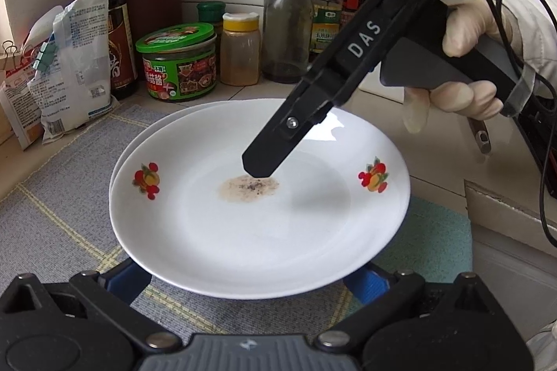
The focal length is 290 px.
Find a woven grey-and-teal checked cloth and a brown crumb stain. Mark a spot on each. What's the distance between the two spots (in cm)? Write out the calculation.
Woven grey-and-teal checked cloth: at (51, 228), depth ≈ 20.3 cm
Brown crumb stain: at (243, 188), depth ≈ 19.4 cm
Offset in the image plane ≈ 16.6 cm
Depth offset = 20.3 − 19.4 = 0.9 cm
Distance = √(offset in the image plane² + depth offset²) = √(16.6² + 0.9²) = 16.6 cm
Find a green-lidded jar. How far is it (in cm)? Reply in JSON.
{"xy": [180, 54], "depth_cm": 30.5}
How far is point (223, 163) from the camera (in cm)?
21.3
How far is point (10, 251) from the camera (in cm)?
18.2
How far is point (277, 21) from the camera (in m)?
0.336
